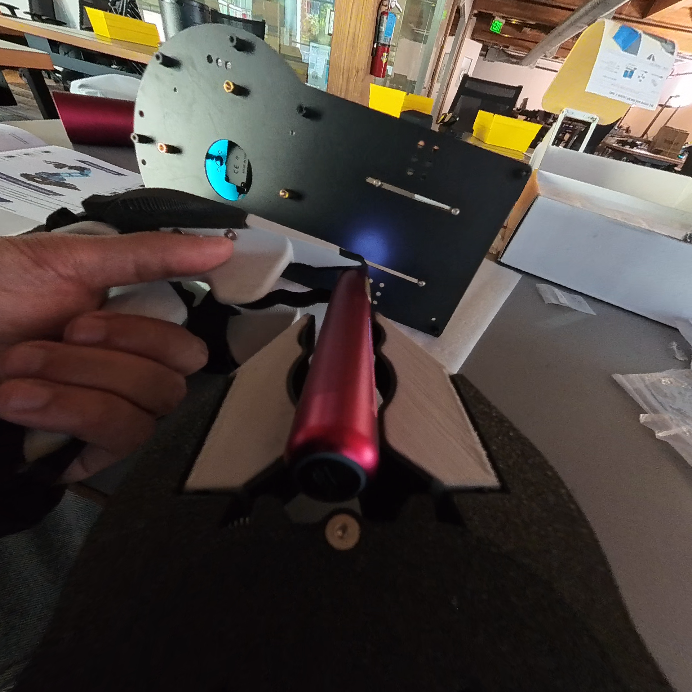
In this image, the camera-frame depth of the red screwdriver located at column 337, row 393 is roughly 7.1 centimeters.
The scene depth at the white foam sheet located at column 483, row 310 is 29.5 centimeters.
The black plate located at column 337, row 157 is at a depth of 20.2 centimeters.
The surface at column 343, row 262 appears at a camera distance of 16.1 centimeters.
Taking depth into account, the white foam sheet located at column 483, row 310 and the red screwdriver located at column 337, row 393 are 26.9 centimeters apart.
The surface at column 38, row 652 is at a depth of 4.2 centimeters.
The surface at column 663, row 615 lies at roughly 13.2 centimeters from the camera.
